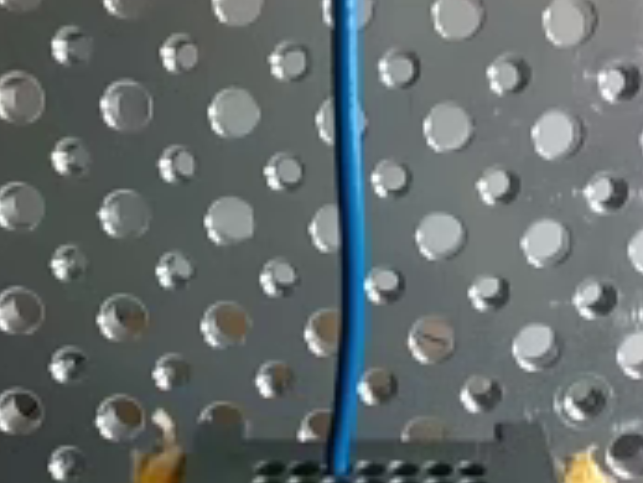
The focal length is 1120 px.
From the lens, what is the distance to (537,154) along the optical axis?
8.21 inches

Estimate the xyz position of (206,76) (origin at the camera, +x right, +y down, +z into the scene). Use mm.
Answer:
(-21, -30, 210)

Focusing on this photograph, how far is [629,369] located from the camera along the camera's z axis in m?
0.213

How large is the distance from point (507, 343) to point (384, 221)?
0.033 meters

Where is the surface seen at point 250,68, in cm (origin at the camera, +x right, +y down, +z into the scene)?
(-1.3, -3.2, 21.0)

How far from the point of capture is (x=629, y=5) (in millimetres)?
205

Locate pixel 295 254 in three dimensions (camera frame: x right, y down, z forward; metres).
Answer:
(-0.005, 0.003, 0.213)

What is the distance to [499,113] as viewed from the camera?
208 millimetres

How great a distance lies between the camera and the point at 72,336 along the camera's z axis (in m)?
0.217

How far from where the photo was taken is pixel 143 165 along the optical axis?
0.213 m

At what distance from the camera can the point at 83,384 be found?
0.218 meters

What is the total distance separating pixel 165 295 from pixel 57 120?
0.124 ft

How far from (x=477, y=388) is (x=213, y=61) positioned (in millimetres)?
81

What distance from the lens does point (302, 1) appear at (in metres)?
0.208

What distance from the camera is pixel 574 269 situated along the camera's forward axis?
210mm

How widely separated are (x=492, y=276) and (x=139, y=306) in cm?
6.8

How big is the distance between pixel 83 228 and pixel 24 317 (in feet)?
0.071
